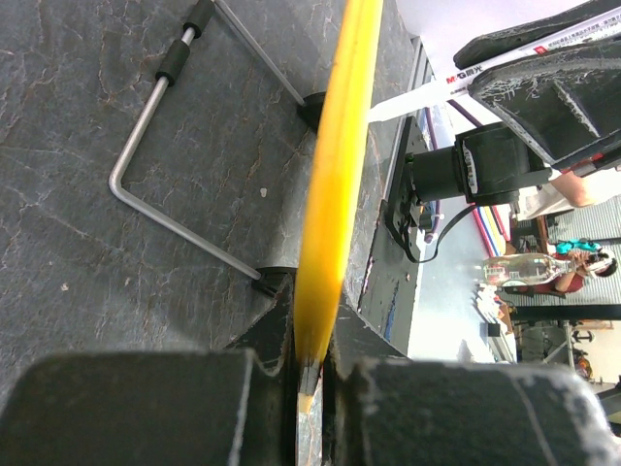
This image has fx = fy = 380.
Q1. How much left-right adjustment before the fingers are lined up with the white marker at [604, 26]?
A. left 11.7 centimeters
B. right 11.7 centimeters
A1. B

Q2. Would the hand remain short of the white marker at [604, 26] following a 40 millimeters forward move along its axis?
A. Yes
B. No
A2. A

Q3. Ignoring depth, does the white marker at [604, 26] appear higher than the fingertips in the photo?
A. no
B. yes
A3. B

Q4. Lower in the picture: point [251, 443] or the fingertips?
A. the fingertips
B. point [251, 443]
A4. B

